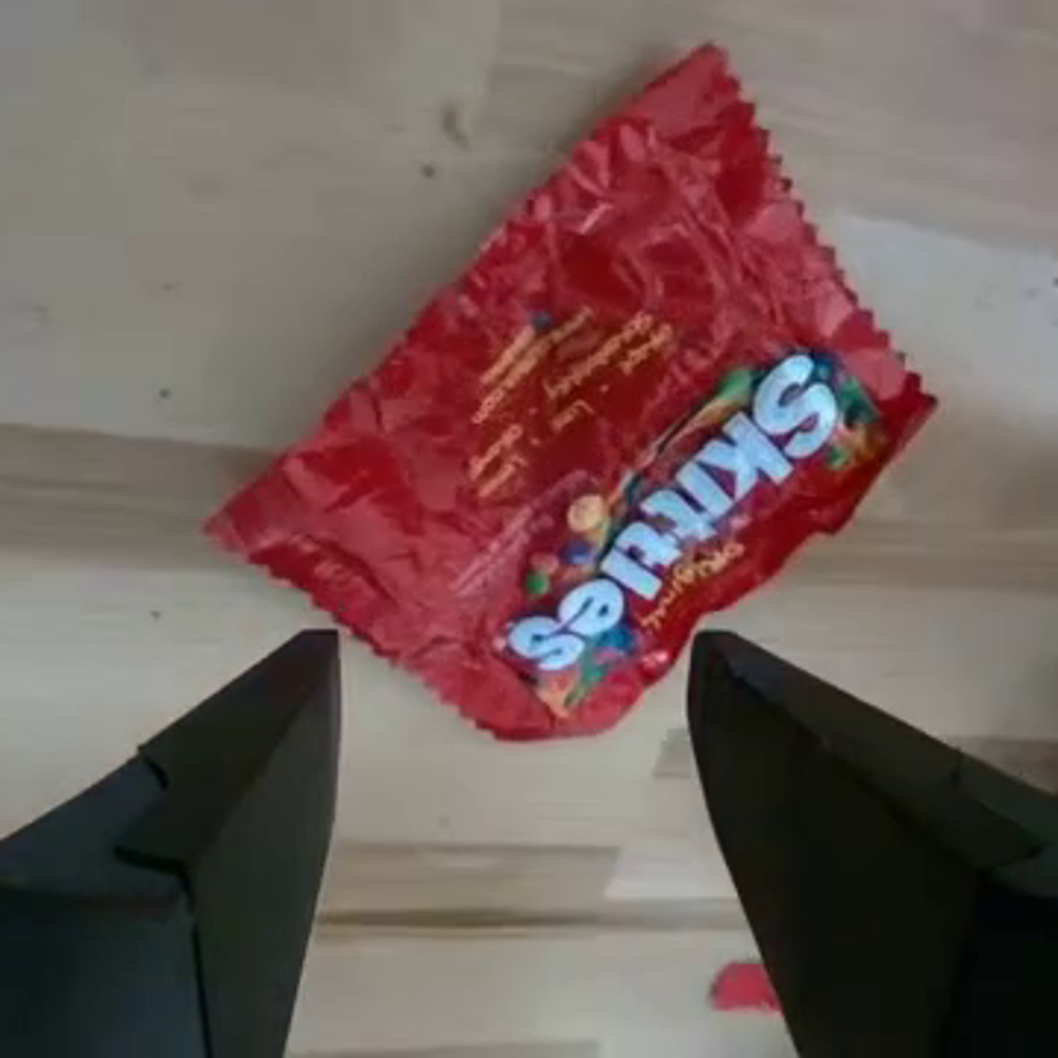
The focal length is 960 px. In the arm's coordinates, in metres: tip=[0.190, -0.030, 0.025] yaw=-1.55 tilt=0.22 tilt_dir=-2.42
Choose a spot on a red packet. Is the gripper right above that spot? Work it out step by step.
Red packet: pixel (580, 536)
Spot straight below the gripper: (501, 563)
Gap right in the image ≈ 0.012 m
Gap up in the image ≈ 0.003 m
Image right, in the arm's axes = (cos(yaw), sin(yaw)) = (cos(-1.55), sin(-1.55)) = (0.021, -1.000)
Image up, in the arm's axes = (-sin(yaw), cos(yaw)) = (1.000, 0.021)
Move = gap right · image right + gap up · image up = 0.012 · (0.021, -1.000) + 0.003 · (1.000, 0.021) = (0.003, -0.012) m
Goal = tip + move = (0.190, -0.030) + (0.003, -0.012) = (0.193, -0.042) m
Distance to move = √(0.003² + (-0.012)²) = 0.012 m
Lined up (within 0.02 m)? 0.012 < 0.02, so yes
